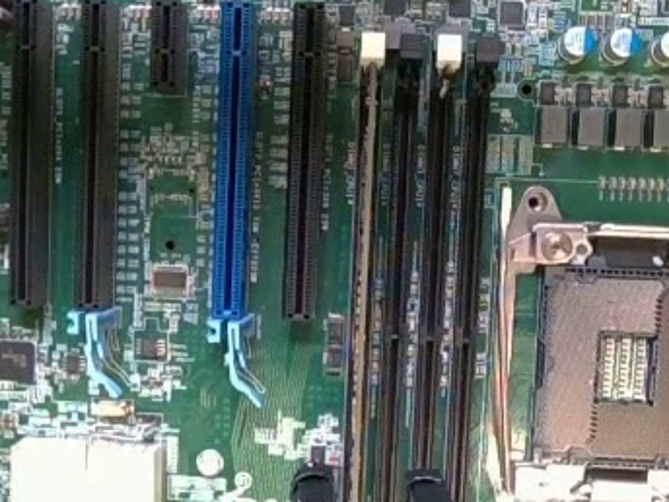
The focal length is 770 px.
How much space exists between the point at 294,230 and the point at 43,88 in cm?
8.5

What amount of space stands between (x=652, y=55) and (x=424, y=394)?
11.7cm

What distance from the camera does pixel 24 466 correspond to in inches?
8.68

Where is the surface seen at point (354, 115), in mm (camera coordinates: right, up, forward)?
(6, 39, 226)

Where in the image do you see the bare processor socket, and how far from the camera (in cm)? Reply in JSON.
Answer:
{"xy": [627, 364], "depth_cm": 22.5}

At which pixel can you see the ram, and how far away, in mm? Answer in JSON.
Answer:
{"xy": [360, 286], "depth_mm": 224}

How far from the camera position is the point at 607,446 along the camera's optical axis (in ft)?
0.738

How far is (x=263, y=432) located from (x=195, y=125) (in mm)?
94

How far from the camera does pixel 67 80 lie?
227mm

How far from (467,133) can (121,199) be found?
10.4cm

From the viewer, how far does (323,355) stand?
228 mm

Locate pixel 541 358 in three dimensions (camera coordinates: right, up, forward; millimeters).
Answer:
(60, -32, 225)

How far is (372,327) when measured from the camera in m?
0.226

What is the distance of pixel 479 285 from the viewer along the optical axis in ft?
0.735

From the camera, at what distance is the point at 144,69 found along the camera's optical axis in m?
0.227

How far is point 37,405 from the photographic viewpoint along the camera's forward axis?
231mm
